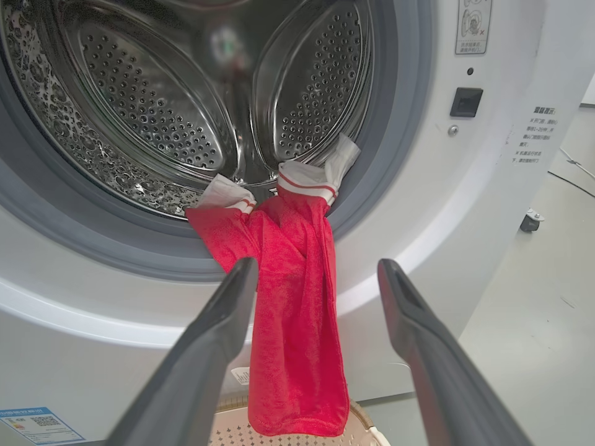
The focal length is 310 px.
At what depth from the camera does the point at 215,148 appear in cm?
54.1

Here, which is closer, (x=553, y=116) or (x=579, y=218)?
(x=553, y=116)

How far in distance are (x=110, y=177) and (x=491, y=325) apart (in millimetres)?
683

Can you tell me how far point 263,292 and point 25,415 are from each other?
32.5cm

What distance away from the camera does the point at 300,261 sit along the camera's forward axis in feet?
0.827

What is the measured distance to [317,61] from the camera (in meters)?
0.464

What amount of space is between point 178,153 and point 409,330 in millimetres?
537

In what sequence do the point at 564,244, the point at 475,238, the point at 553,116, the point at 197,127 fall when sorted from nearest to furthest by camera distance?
the point at 553,116 → the point at 475,238 → the point at 197,127 → the point at 564,244

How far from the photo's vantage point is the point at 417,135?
0.722 feet

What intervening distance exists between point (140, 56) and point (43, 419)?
477mm

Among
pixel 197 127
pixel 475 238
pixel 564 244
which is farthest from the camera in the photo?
pixel 564 244

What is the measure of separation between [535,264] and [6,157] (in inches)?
38.39

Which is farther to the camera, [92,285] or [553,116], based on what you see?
[92,285]

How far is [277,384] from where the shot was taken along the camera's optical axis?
0.280 m

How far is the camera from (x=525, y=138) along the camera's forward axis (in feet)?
0.693

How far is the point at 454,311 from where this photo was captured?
33.6 cm

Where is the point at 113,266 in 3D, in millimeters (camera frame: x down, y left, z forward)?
(35, 148, 256)

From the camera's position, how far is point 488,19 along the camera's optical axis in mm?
176

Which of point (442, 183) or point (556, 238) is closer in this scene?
point (442, 183)

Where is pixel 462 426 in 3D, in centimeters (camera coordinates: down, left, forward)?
(3.6, -2.9, 5.1)

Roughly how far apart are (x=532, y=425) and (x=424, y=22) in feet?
1.903

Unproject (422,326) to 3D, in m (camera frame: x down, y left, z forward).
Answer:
(0.025, -0.029, 0.070)

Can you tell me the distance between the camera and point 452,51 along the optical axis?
0.186 m
